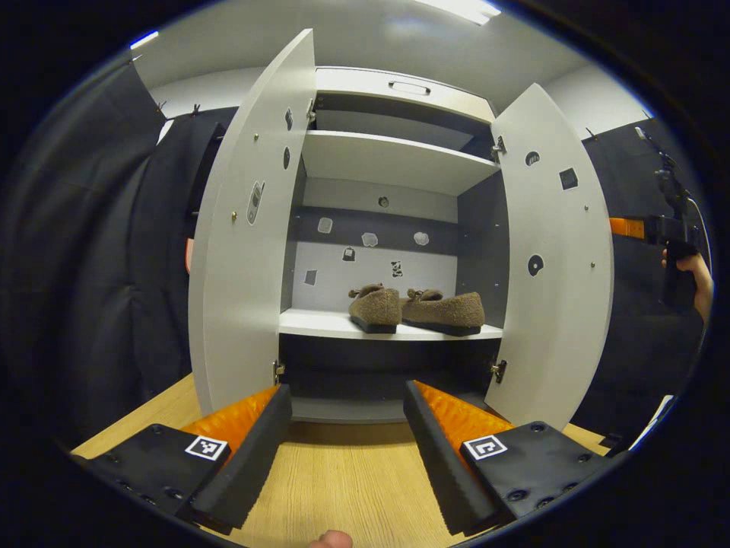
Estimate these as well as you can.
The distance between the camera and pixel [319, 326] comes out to 41.7 cm.
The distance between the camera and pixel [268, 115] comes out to 19.9 cm.
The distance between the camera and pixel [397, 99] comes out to 43.5 cm.
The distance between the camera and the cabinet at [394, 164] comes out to 56.4 cm.
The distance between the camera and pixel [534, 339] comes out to 34.3 cm.
